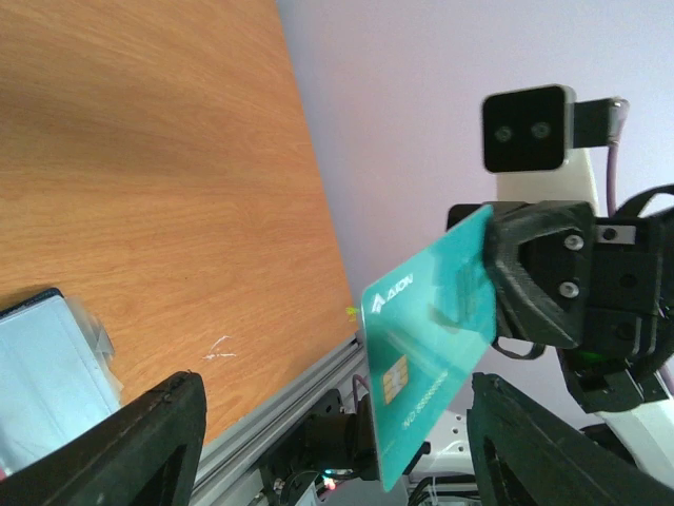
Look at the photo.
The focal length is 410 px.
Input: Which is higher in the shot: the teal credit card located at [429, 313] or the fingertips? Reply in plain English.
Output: The teal credit card located at [429, 313] is higher in the shot.
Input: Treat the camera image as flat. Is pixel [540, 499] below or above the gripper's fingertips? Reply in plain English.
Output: Pixel [540, 499] appears below the gripper's fingertips in the camera image.
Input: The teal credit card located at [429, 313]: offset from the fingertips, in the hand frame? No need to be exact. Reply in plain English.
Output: The move is 3 centimetres right, 0 centimetres up and 3 centimetres forward.
